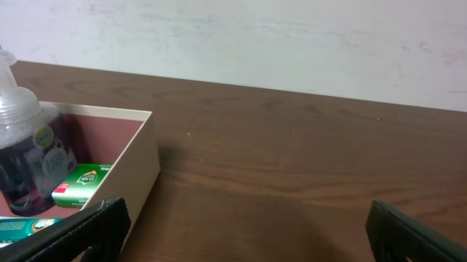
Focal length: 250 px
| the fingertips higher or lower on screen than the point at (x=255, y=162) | lower |
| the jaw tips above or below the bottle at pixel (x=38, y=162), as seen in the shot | below |
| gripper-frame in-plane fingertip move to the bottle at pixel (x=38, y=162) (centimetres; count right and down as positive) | -20.7, 6.3 |
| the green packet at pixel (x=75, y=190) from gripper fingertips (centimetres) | 24.6 |
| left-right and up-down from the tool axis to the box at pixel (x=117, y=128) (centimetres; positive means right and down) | -15.4, 5.4 |
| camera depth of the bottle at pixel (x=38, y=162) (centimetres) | 24.8 |
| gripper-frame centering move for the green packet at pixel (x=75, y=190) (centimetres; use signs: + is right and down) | -17.9, 9.8 |
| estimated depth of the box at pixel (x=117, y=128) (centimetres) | 29.9 |
